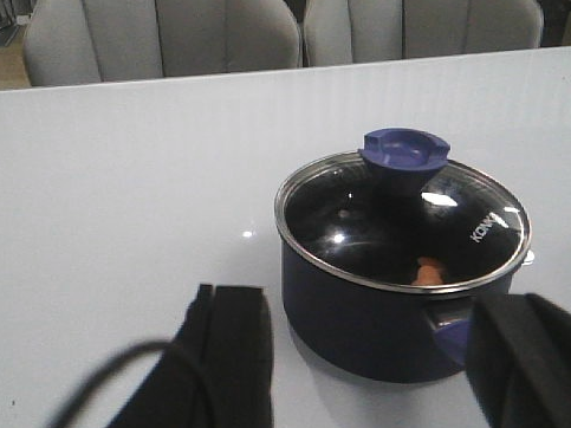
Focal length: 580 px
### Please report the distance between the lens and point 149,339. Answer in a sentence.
I'd estimate 42.3 cm.

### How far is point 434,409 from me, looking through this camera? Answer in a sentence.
The camera is 37.4 cm from point 434,409.

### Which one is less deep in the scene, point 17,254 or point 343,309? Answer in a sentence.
Point 343,309 is the nearer one.

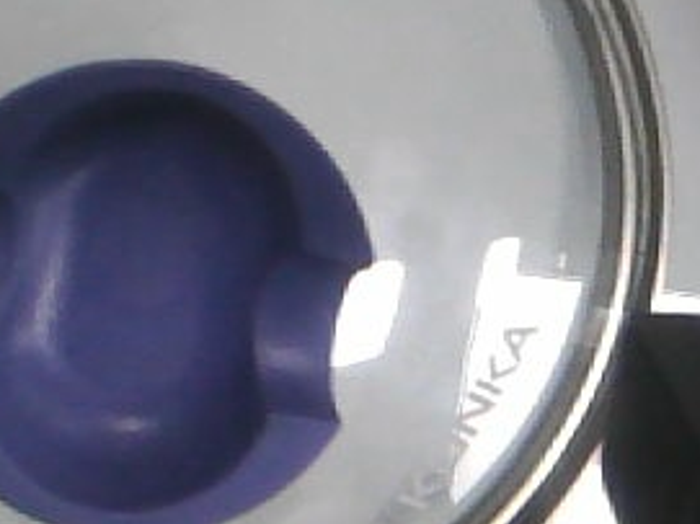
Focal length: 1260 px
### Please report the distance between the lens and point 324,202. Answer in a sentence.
I'd estimate 15.7 cm.

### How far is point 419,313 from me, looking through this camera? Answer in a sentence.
The camera is 22.6 cm from point 419,313.

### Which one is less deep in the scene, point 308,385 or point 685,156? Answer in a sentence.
Point 308,385 is the nearer one.

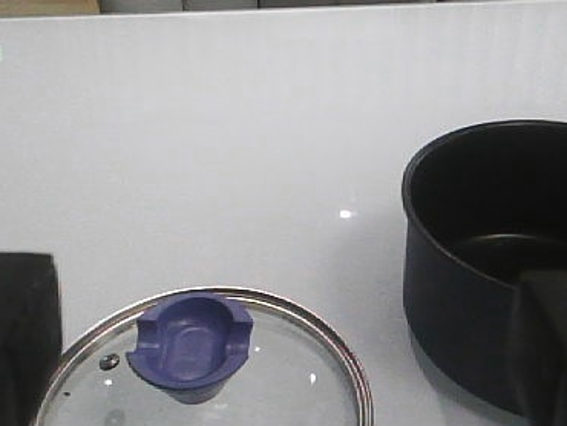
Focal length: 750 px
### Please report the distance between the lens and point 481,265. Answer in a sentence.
I'd estimate 48.3 cm.

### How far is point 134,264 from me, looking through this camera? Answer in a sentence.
The camera is 50.1 cm from point 134,264.

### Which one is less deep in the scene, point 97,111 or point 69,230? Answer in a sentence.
Point 69,230 is the nearer one.

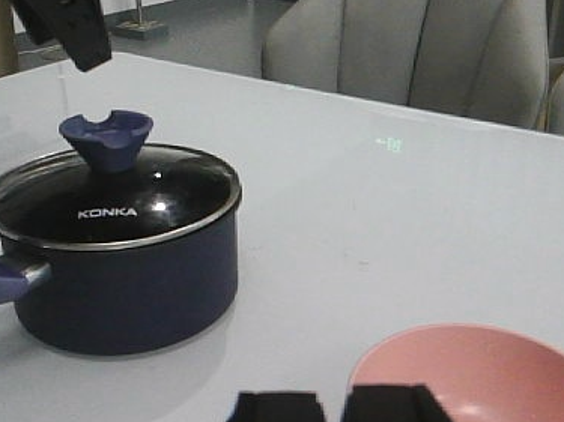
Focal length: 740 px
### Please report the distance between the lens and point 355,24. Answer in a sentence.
I'd estimate 128.8 cm.

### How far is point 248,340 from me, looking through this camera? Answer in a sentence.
The camera is 51.6 cm from point 248,340.

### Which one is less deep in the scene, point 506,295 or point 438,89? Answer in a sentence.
Point 506,295 is the nearer one.

